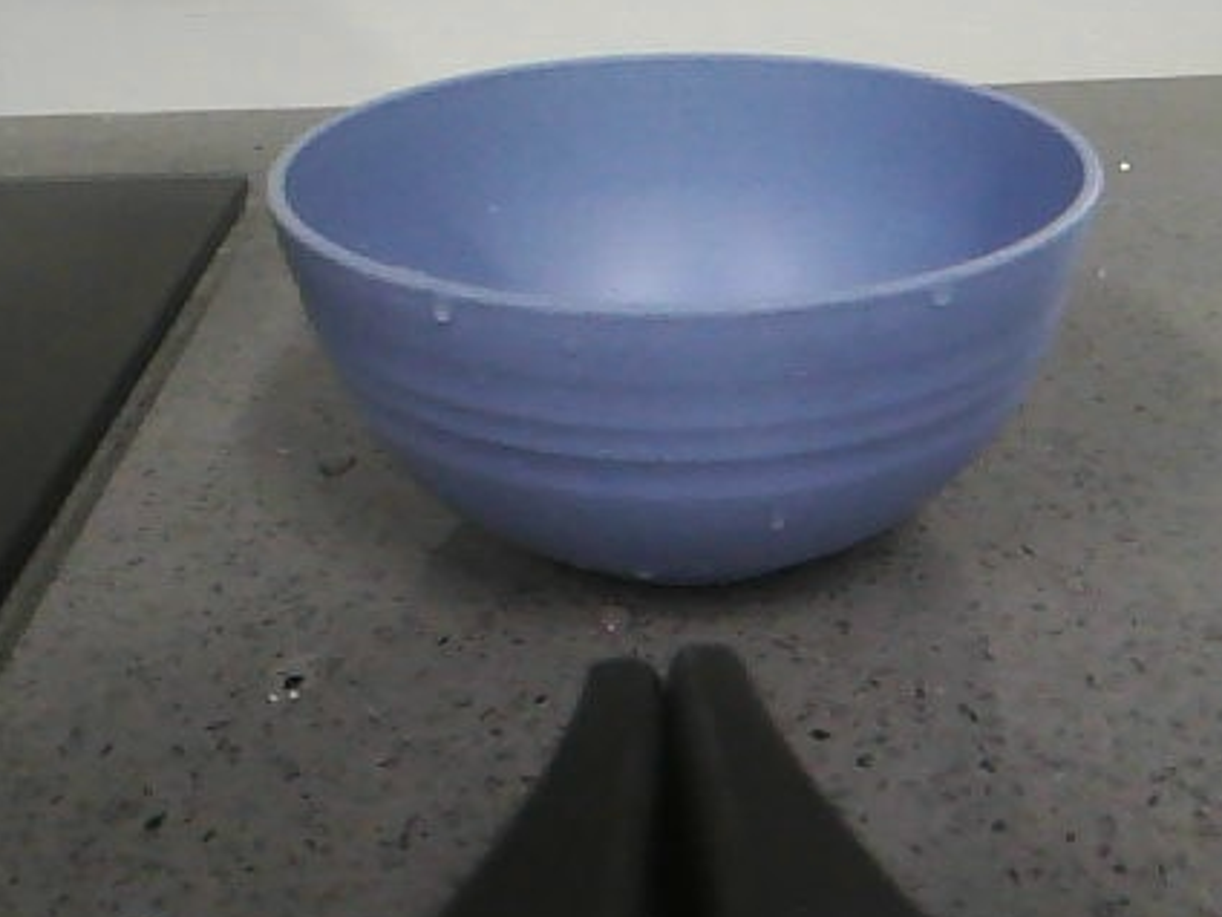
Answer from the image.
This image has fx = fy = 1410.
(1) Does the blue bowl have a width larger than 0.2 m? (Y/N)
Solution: N
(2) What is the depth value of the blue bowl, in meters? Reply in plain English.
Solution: Depth: 0.195 m.
